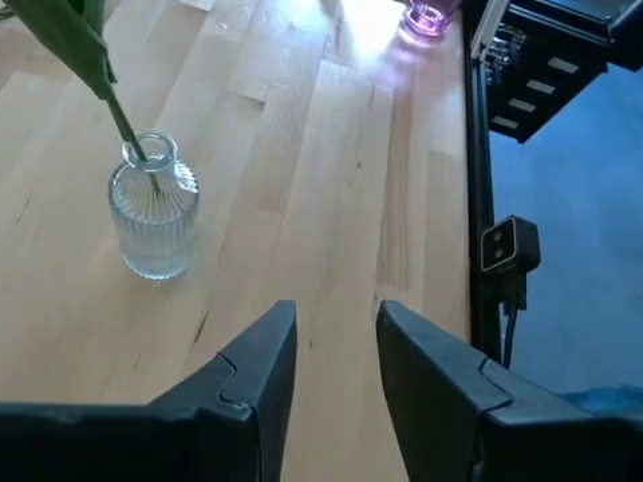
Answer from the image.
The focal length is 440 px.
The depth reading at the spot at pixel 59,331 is 29.5 cm.
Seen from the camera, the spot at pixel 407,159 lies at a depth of 48.2 cm.
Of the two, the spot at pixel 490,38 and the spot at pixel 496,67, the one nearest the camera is the spot at pixel 490,38.
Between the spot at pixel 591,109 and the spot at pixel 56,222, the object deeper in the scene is the spot at pixel 591,109.
